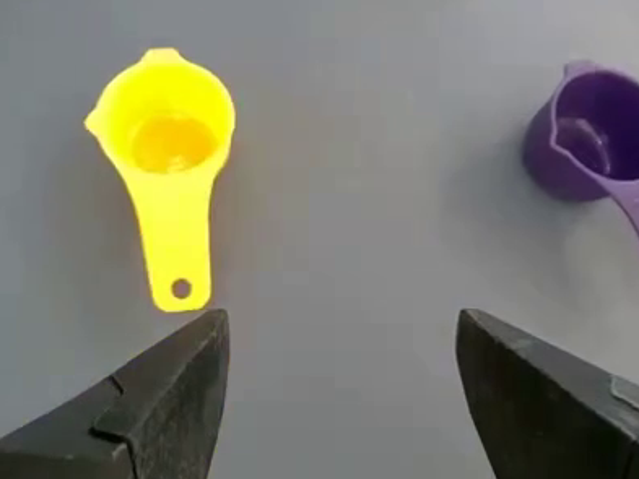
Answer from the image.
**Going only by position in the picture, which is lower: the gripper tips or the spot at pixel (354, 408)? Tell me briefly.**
The spot at pixel (354, 408) is lower in the picture.

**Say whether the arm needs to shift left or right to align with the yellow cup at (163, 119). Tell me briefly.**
left

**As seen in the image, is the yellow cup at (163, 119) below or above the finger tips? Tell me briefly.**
The yellow cup at (163, 119) appears above the finger tips in the image.

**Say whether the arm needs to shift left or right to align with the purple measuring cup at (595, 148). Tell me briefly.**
right

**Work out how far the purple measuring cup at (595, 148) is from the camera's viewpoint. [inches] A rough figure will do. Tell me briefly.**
Roughly 13 inches.

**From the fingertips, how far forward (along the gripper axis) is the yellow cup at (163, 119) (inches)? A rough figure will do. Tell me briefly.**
Around 9 inches forward.

